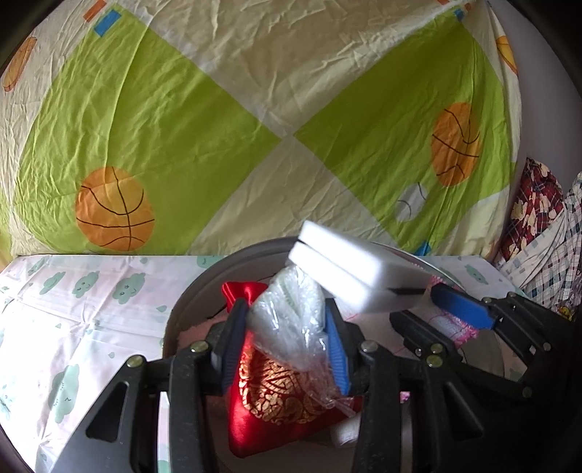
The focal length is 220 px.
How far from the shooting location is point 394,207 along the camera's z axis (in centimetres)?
31.7

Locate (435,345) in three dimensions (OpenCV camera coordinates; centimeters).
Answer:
(7.9, 5.1, 8.9)

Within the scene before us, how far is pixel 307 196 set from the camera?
0.30 metres

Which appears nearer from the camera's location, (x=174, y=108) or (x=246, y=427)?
(x=246, y=427)

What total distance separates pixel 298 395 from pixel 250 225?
0.824 ft

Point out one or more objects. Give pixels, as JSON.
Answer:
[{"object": "cloud-printed bed sheet", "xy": [73, 309]}]

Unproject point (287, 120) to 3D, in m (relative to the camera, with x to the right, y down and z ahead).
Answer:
(0.003, -0.148, 0.227)

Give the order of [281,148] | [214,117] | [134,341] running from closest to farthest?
[134,341]
[214,117]
[281,148]

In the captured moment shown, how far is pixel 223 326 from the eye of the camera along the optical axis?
92mm

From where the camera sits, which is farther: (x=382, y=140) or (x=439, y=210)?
(x=439, y=210)

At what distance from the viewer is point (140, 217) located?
0.859 feet

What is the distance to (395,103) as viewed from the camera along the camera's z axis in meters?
0.24

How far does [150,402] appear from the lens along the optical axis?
0.06 metres

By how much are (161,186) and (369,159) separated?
282 millimetres

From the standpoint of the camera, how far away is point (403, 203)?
0.32 metres

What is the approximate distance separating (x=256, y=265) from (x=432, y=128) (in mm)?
334

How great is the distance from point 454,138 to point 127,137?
1.568ft

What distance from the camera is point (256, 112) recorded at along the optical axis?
0.21 metres
